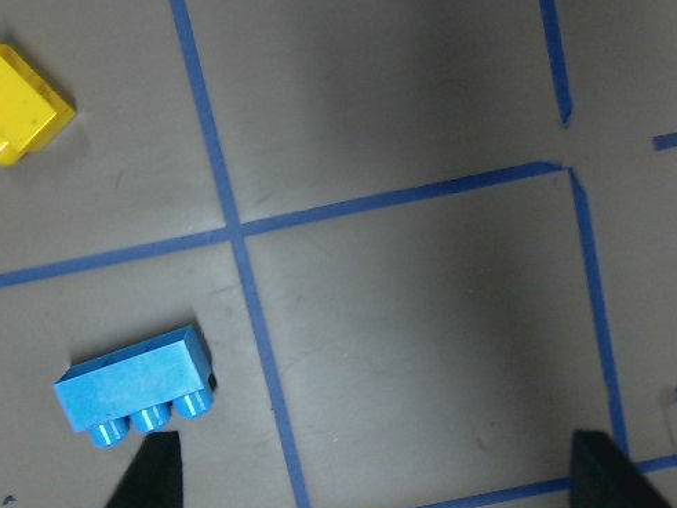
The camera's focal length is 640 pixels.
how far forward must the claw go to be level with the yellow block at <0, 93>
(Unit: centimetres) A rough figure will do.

25

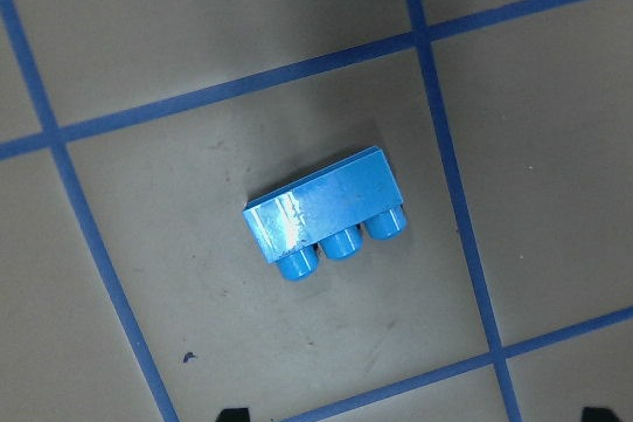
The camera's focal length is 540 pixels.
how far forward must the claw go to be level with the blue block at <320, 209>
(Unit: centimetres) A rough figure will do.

18

